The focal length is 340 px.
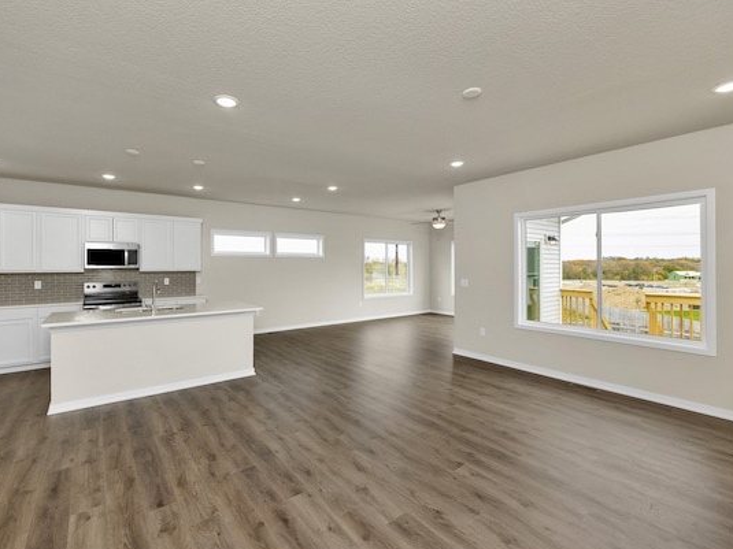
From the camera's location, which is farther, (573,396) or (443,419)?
(573,396)

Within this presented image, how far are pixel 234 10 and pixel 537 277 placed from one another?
4656 mm

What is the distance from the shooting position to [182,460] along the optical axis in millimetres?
2432

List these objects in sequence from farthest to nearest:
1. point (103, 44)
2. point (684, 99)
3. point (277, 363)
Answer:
point (277, 363), point (684, 99), point (103, 44)

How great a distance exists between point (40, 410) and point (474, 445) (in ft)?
13.4

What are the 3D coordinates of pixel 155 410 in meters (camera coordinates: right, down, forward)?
(-2.11, 1.34, 3.28)

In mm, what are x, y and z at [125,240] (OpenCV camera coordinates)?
(-3792, -537, 5101)

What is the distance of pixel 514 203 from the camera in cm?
488

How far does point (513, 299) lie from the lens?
16.1 feet

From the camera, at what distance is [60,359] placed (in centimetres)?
318

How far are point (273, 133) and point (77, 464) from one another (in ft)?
10.1

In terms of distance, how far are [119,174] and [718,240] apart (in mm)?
6878

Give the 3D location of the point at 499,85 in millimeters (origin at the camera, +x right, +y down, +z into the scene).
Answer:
(918, -1331, 2478)

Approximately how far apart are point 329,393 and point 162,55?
332 centimetres

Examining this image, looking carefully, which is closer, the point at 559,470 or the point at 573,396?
the point at 559,470

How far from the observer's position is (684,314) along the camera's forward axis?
3.82 m

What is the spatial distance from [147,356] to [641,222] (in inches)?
224

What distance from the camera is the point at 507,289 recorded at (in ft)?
16.3

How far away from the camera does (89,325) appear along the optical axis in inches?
127

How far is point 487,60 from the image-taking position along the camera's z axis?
7.11 ft

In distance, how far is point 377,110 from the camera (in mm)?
2807

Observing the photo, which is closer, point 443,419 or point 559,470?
point 559,470

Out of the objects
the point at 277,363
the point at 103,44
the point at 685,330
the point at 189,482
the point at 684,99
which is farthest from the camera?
the point at 277,363
